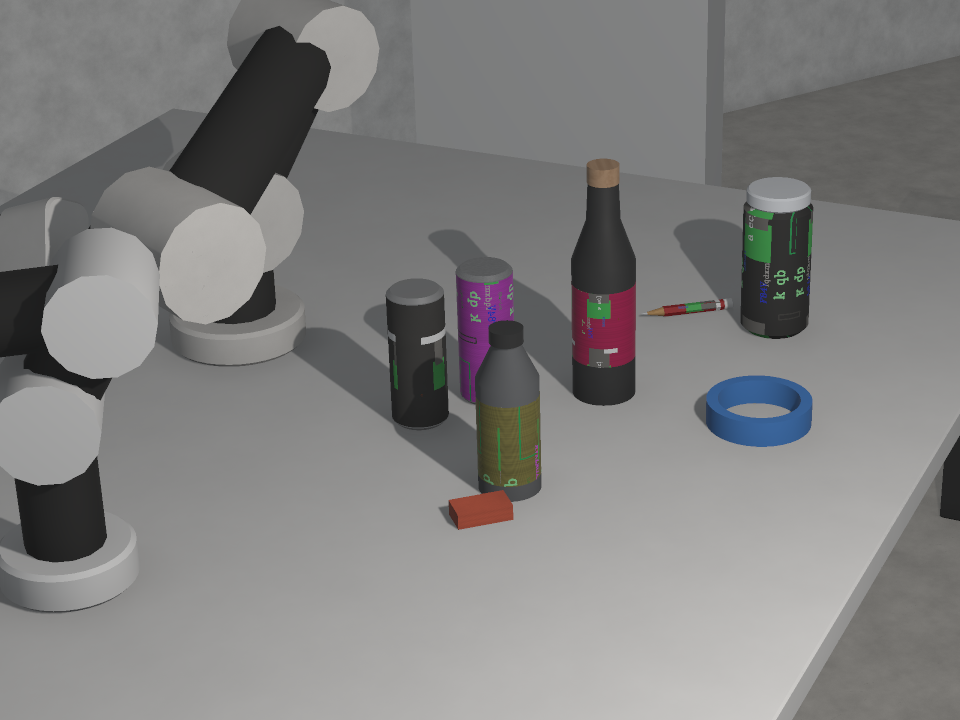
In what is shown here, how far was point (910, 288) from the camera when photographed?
223.3cm

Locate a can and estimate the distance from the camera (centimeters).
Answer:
(417,353), 194.0 centimeters

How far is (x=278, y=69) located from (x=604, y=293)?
1.201 ft

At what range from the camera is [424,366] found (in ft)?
6.39

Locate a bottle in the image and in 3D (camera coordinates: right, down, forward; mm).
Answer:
[603,295], at (114, -59, 1963)

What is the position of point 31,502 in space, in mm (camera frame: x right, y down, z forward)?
(-357, 113, 1698)

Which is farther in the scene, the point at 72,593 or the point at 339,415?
the point at 339,415

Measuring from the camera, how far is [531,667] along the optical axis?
1626 millimetres

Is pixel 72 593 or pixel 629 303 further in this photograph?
pixel 629 303

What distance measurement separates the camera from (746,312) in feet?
7.00

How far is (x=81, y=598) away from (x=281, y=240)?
506mm

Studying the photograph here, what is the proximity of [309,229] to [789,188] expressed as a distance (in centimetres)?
60.0

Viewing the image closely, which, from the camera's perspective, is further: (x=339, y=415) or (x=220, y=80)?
(x=220, y=80)

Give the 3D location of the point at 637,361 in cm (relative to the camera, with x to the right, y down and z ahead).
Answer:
(15.5, 0.1, 209.6)

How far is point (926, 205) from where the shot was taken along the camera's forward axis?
190.59 inches

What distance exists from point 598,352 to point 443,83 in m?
1.98

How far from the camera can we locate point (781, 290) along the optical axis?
2103 millimetres

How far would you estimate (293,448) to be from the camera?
1.96 meters

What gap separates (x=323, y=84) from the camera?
2044 mm
